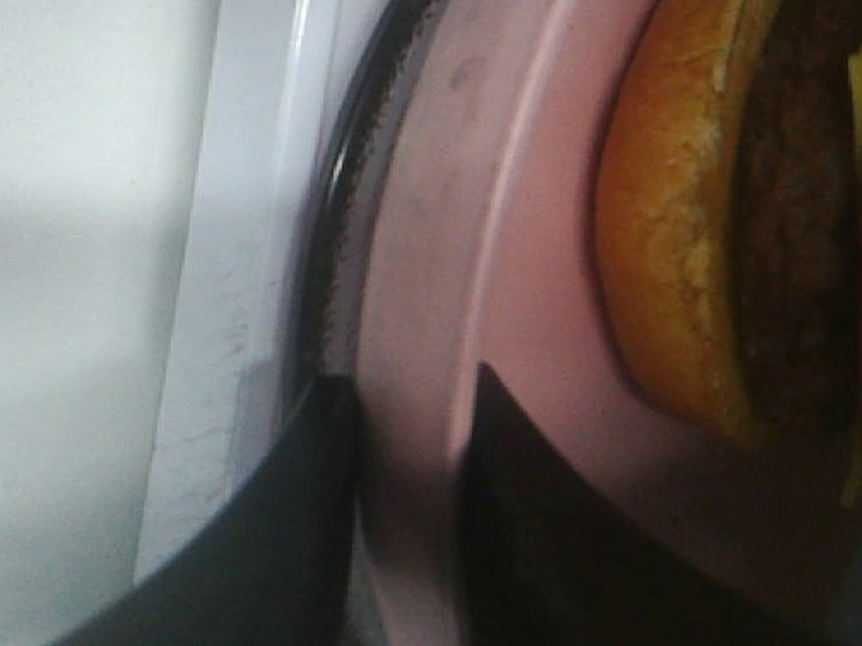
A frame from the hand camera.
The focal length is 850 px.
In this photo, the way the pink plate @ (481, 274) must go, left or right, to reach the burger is right.
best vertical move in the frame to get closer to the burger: up
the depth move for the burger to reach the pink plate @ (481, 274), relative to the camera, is closer
